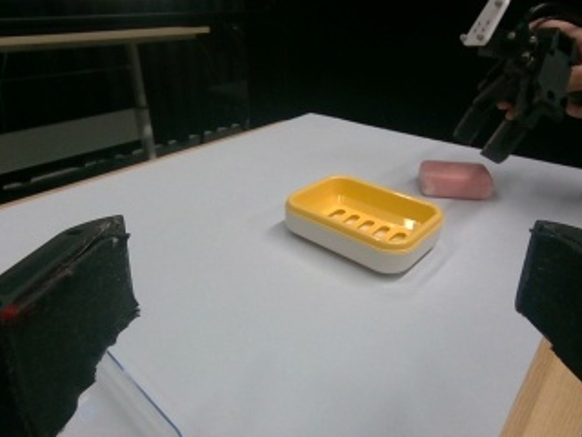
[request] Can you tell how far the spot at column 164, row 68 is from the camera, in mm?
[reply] Along the camera's viewing axis, the spot at column 164, row 68 is 2187 mm out.
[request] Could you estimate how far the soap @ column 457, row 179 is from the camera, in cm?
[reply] The distance between the lens and the soap @ column 457, row 179 is 44.8 cm.
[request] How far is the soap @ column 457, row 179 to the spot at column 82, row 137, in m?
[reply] The distance from the soap @ column 457, row 179 to the spot at column 82, row 137 is 1.633 m.
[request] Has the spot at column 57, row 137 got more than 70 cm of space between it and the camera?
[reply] Yes
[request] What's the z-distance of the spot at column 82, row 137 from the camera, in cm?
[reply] Seen from the camera, the spot at column 82, row 137 lies at a depth of 164.9 cm.
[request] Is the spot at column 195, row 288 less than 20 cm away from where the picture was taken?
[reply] No
